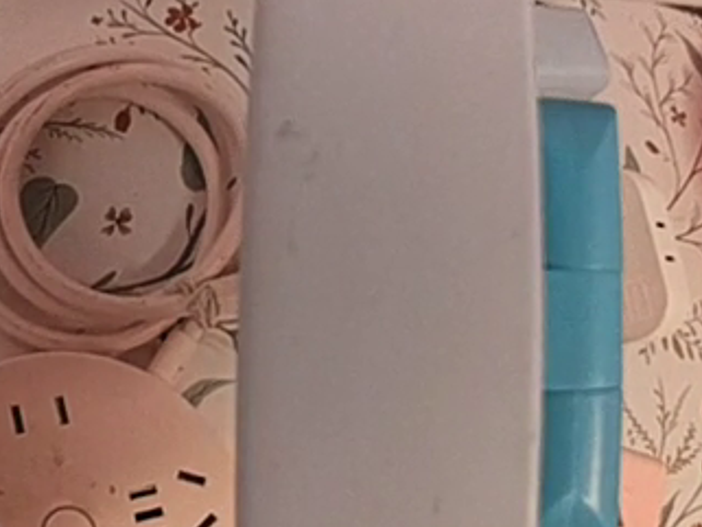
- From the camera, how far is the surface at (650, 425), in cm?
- 29cm.
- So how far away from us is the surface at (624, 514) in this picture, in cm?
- 20cm.
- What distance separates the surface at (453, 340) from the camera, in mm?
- 62mm.
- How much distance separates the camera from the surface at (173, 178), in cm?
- 25cm.
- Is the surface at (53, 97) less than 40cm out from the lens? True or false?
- True.
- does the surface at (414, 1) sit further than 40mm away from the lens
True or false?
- True.
